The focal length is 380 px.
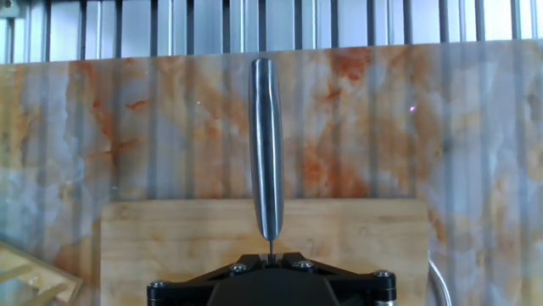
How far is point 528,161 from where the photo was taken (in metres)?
0.41

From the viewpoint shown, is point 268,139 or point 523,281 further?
point 523,281

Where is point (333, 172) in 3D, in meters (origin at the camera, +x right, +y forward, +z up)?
(0.063, 0.410, -0.015)

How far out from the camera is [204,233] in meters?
0.39

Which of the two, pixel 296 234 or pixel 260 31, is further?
pixel 260 31

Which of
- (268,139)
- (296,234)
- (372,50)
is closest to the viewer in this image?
(268,139)

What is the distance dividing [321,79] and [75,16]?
0.28 metres

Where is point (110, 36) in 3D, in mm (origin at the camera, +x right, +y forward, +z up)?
(-180, 422, 133)

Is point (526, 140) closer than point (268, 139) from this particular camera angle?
No

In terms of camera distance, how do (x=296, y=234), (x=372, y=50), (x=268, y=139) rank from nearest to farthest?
1. (x=268, y=139)
2. (x=296, y=234)
3. (x=372, y=50)

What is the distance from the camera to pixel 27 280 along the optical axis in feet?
1.28

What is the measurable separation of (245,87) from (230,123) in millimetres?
43

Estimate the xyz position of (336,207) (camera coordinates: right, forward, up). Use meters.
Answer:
(0.063, 0.392, -0.050)

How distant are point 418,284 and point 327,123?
0.615ft

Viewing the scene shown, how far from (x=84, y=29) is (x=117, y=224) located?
0.711 feet

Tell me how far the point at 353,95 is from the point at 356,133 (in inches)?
1.60

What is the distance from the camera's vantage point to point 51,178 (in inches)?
16.19

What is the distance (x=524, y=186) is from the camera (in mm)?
408

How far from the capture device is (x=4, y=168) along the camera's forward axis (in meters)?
0.41

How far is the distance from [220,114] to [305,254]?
0.17 metres

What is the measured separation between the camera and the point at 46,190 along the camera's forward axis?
411 mm

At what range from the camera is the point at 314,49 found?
417 mm

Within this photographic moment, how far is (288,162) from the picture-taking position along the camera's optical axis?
1.349ft
